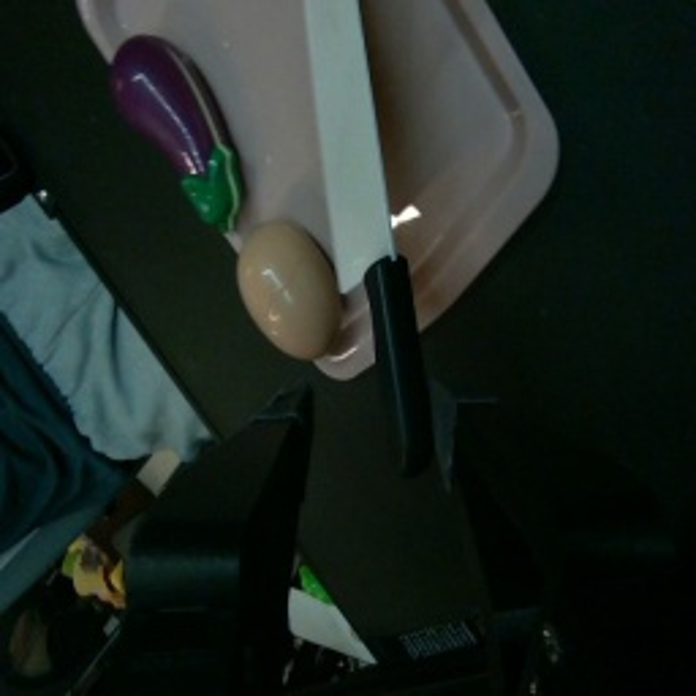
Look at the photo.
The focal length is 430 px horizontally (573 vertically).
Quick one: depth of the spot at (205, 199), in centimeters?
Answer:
Around 21.7 cm.
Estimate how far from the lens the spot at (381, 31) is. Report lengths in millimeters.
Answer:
Somewhere near 165 mm.
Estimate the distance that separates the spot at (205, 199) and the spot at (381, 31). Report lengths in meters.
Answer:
Around 0.107 m, point to point.
